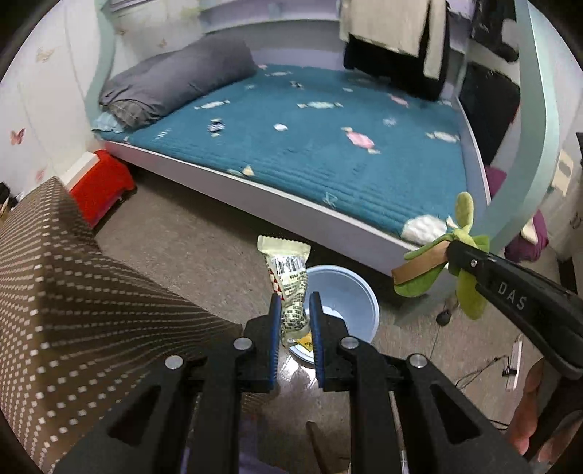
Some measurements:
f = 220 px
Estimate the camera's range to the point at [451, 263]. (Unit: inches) Its depth is about 5.9 inches.
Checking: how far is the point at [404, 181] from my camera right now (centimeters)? Depth: 48.1 centimeters.
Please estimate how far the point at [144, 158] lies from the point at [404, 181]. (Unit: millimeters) About 997 millimeters apart.
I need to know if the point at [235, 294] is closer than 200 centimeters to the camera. yes
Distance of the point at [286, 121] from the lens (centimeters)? The depth is 68.2 centimeters.
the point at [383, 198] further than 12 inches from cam yes
